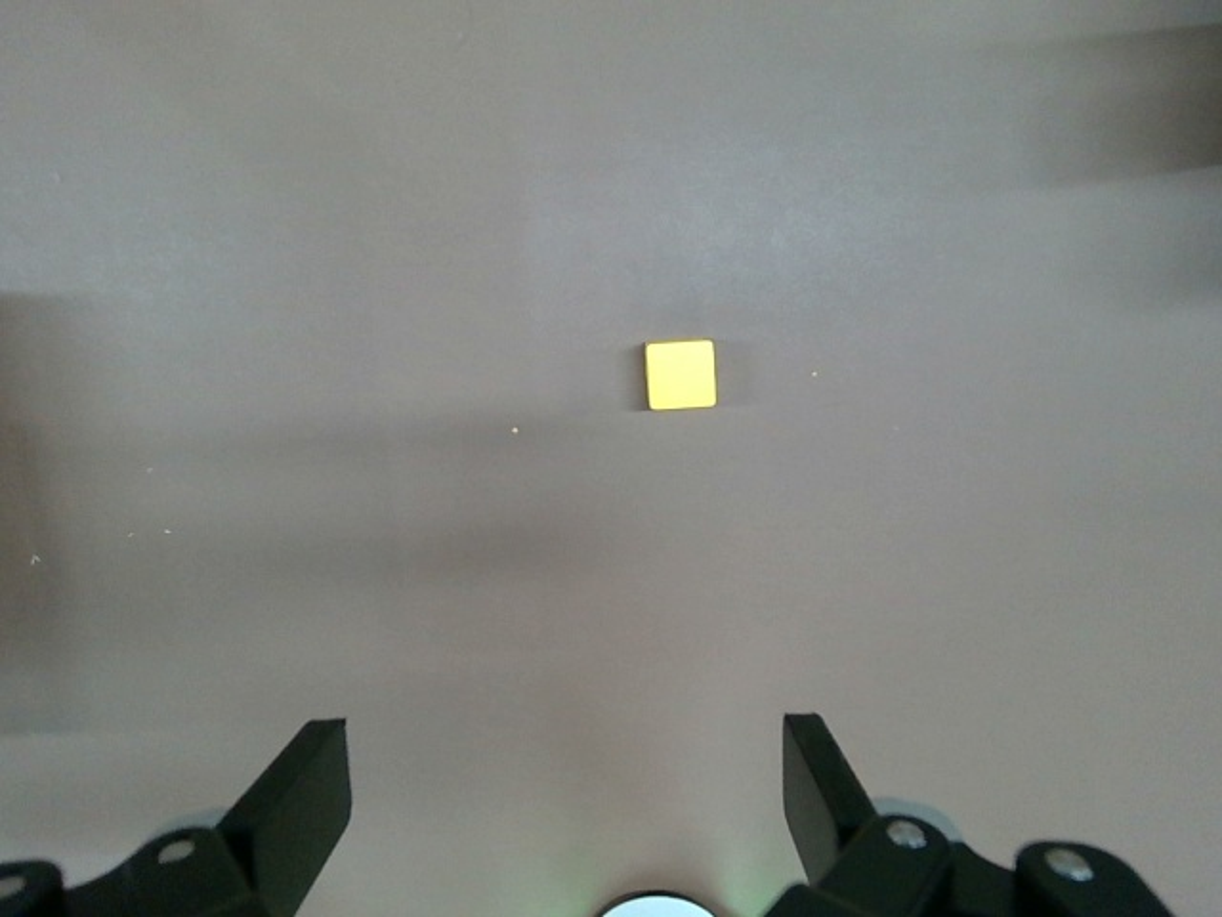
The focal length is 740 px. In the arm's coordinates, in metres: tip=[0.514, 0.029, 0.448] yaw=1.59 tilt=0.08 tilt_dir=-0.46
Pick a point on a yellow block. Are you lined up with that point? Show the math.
Yellow block: at (680, 371)
Where the gripper would land: (617, 429)
Offset right in the image ≈ 0.049 m
Offset up in the image ≈ 0.050 m
Image right, in the arm's axes = (cos(yaw), sin(yaw)) = (cos(1.59), sin(1.59)) = (-0.019, 1.000)
Image up, in the arm's axes = (-sin(yaw), cos(yaw)) = (-1.000, -0.019)
Move = offset right · image right + offset up · image up = 0.049 · (-0.019, 1.000) + 0.050 · (-1.000, -0.019) = (-0.051, 0.048) m
Goal = tip + move = (0.514, 0.029) + (-0.051, 0.048) = (0.463, 0.077) m
Distance to move = √((-0.051)² + 0.048²) = 0.070 m
Lined up (within 0.02 m)? 0.070 ≥ 0.02, so no
